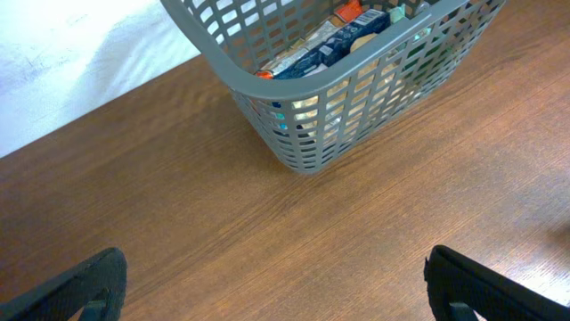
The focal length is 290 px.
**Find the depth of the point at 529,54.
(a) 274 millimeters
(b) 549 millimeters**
b

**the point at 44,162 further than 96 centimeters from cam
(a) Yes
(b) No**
b

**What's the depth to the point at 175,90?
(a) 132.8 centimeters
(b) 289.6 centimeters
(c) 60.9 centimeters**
c

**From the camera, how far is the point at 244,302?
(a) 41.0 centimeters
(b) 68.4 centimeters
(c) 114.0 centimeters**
a

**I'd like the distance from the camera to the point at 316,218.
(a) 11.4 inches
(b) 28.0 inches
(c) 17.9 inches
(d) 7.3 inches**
c

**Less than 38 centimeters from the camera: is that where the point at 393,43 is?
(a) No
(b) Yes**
b

